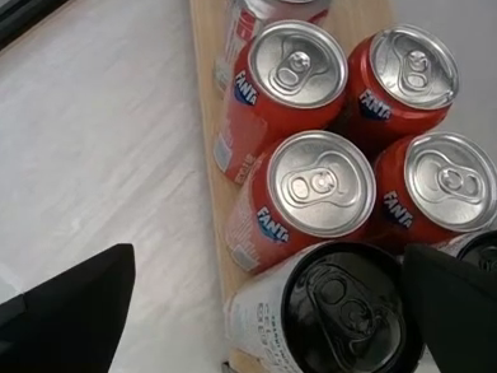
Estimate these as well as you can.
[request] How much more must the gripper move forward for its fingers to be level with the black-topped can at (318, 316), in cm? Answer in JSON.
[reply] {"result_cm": 2.5}
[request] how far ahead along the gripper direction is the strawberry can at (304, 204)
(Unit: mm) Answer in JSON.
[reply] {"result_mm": 82}
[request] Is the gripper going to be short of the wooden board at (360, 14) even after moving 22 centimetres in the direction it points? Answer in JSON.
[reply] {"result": true}
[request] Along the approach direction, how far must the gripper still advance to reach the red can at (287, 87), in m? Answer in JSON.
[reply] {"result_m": 0.120}
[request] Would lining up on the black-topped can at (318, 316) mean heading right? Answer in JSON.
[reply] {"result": true}
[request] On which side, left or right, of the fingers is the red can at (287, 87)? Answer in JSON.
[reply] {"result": "right"}
